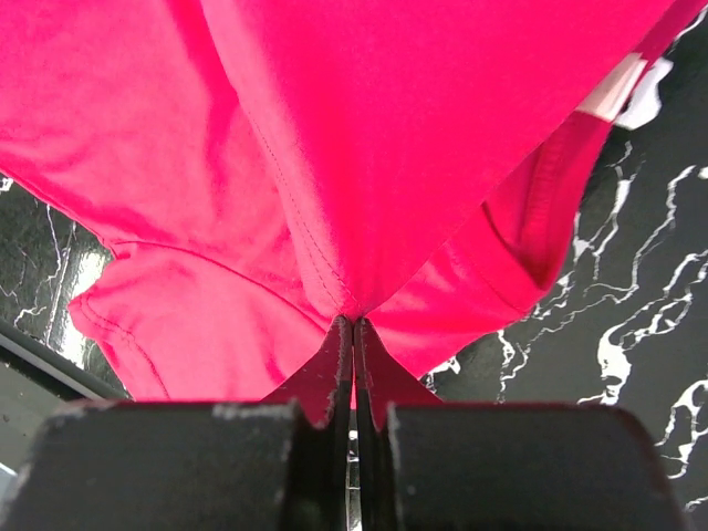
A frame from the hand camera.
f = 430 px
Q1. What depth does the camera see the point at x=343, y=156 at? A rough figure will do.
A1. 6 inches

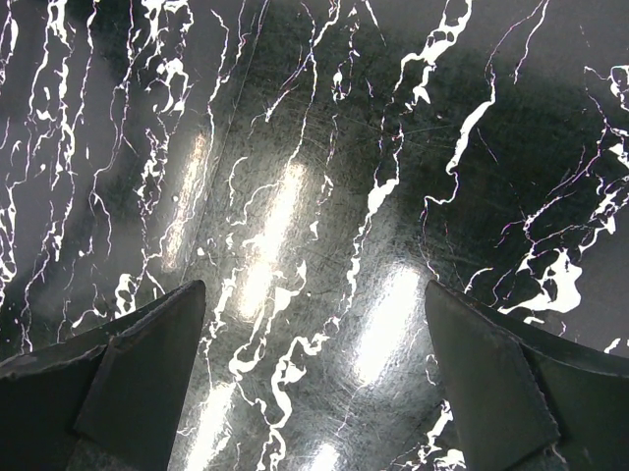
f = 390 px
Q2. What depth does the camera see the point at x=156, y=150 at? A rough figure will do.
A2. 13 inches

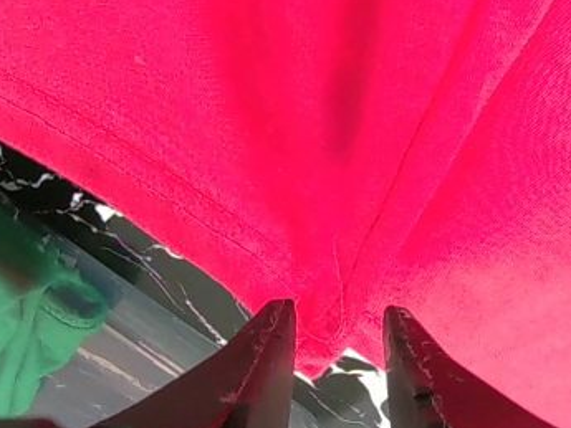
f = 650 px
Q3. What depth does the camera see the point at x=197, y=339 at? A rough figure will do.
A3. 9 inches

